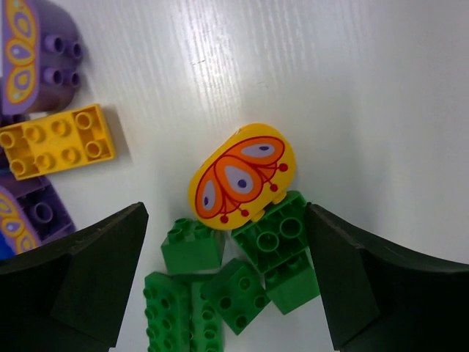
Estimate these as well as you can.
jaw tip to the purple brick near (42, 50) distance:
12 centimetres
the yellow rounded plastic brick near (248, 174) left-right relation to gripper:
right
